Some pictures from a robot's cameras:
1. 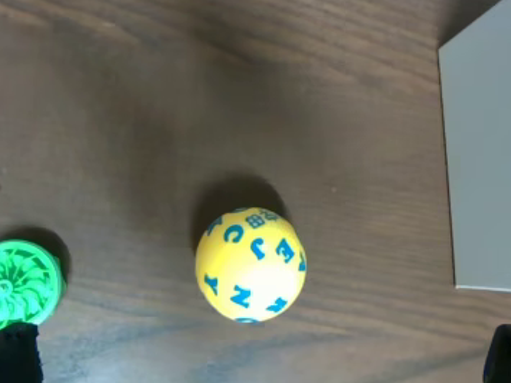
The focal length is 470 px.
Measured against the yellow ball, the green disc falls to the left in the image.
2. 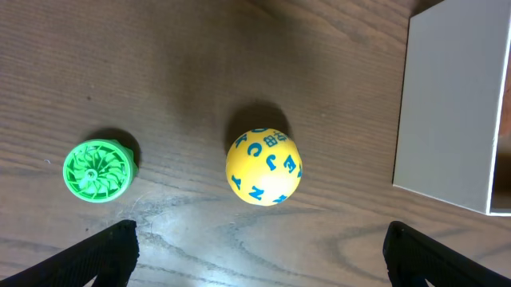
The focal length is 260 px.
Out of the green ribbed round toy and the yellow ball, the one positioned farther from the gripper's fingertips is the green ribbed round toy.
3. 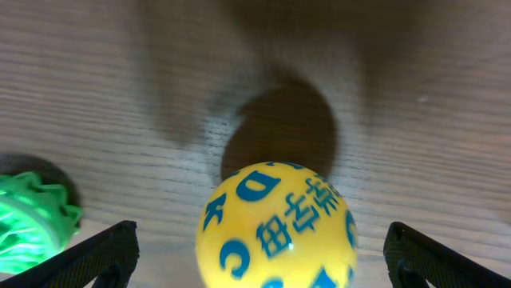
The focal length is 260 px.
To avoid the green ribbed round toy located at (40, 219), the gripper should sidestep right.
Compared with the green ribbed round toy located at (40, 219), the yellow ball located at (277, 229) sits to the right in the photo.
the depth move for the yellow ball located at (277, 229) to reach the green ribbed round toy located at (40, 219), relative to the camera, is farther
